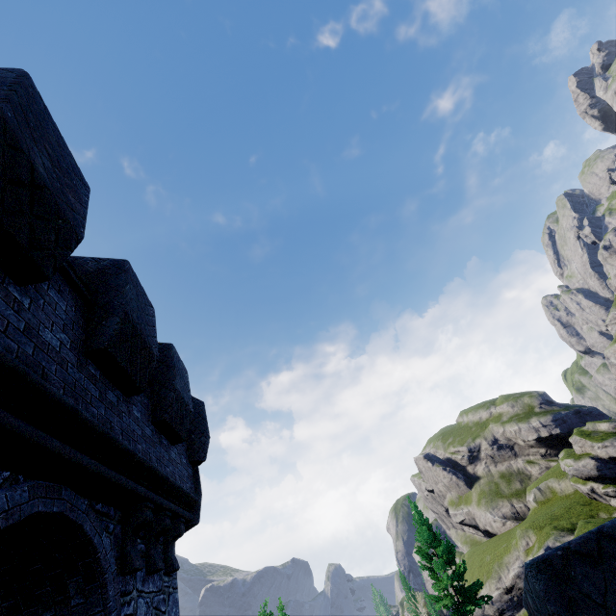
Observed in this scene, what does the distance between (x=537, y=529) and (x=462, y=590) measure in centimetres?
3230

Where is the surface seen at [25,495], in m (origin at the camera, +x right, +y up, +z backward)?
(-2.74, -1.82, -2.99)

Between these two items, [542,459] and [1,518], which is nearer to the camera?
[1,518]

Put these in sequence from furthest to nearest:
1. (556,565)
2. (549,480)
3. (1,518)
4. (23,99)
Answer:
1. (549,480)
2. (556,565)
3. (23,99)
4. (1,518)

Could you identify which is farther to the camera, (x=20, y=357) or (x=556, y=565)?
(x=556, y=565)

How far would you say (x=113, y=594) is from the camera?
13.1 ft

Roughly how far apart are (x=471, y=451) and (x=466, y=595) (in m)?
55.5

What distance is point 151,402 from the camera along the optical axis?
6113 mm

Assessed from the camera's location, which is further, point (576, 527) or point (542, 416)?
point (542, 416)

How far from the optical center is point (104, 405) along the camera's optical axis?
4164 mm

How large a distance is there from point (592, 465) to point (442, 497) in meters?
46.1

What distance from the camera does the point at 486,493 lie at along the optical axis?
2581 inches

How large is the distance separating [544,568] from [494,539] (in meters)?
74.1

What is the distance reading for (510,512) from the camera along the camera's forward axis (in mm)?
59719

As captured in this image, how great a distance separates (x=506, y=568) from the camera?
154ft

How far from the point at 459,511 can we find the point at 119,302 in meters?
88.4

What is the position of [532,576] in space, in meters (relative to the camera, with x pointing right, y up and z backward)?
(2.54, -3.03, -3.48)

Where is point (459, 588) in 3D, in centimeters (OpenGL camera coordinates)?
(1294, -2394, -2628)

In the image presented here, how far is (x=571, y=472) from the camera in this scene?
43.4 meters

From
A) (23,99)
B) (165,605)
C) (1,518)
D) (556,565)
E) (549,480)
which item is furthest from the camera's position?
(549,480)

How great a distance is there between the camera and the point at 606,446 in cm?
4072

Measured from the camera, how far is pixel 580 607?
3262mm

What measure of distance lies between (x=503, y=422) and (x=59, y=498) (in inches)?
3385
